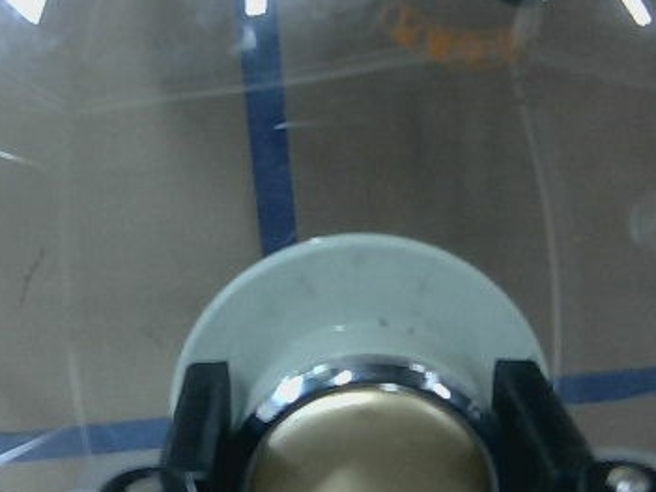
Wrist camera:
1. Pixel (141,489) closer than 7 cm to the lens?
No
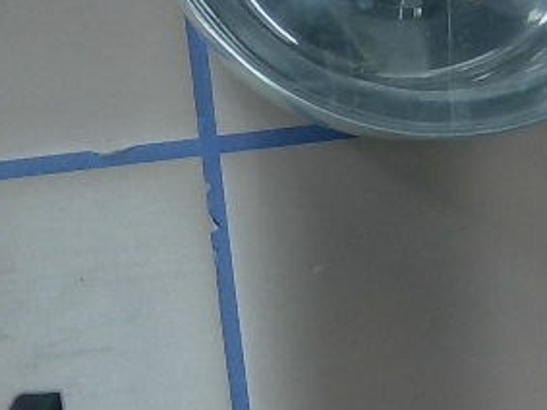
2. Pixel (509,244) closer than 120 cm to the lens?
Yes
